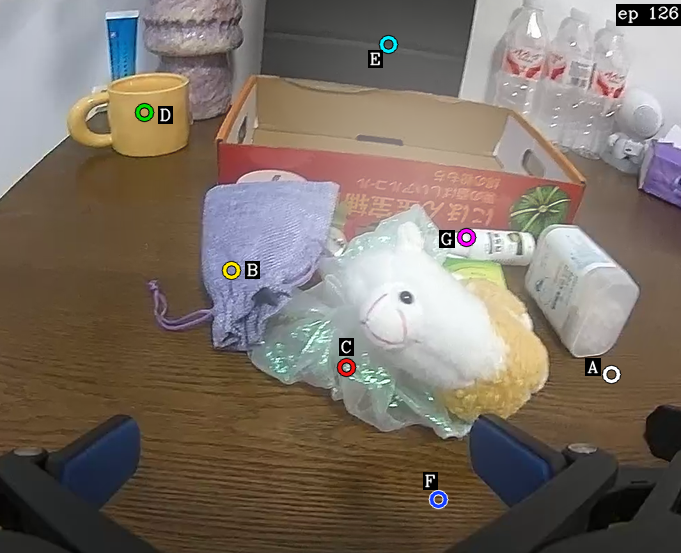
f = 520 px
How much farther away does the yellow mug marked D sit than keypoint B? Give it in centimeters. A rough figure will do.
Approx. 21 cm.

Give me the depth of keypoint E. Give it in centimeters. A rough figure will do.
Approx. 59 cm.

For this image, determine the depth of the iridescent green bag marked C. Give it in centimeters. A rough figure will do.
Approx. 26 cm.

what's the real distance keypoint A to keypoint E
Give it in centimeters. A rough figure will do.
Approx. 46 cm.

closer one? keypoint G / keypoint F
Keypoint F.

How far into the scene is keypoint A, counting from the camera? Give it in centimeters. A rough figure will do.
Approx. 33 cm.

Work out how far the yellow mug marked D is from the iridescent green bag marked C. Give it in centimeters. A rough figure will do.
Approx. 40 cm.

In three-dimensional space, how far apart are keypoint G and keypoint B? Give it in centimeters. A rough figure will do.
Approx. 20 cm.

